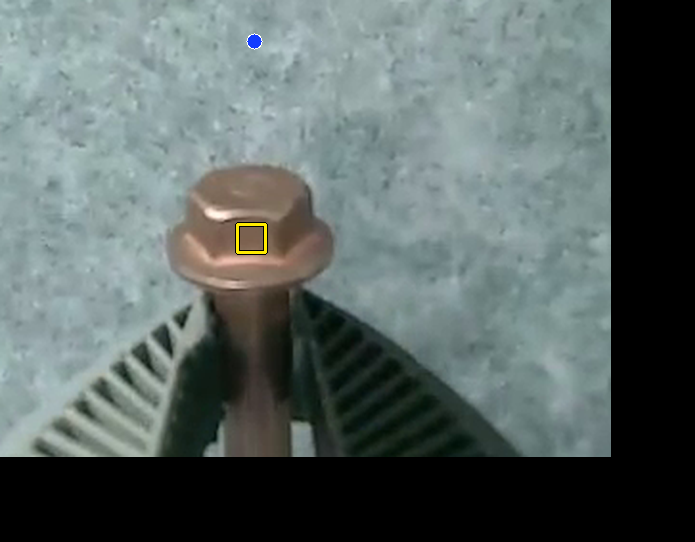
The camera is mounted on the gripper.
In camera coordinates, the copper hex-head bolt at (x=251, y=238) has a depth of 11.1 centimeters.
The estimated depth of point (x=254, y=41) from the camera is 17.7 centimeters.
